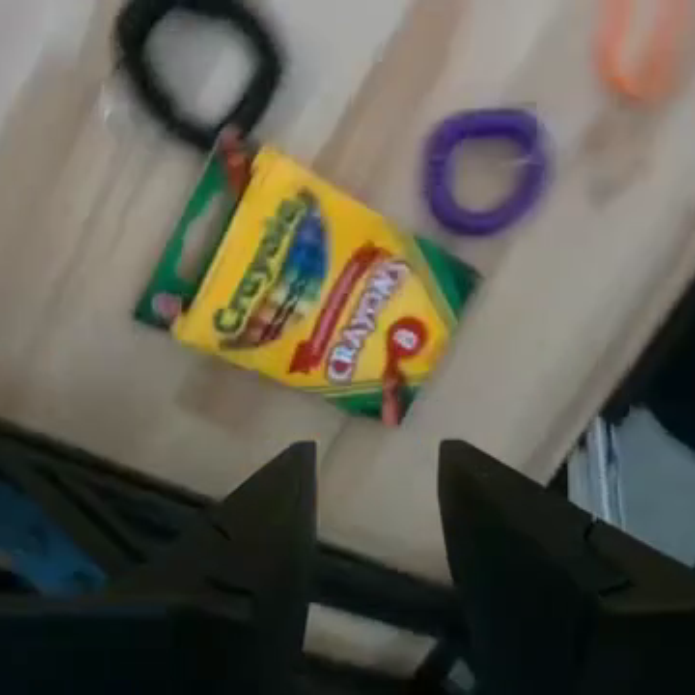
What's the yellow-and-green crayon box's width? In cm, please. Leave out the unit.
7
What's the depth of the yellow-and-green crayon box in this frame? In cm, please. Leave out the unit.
22
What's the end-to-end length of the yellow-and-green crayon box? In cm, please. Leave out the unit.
11
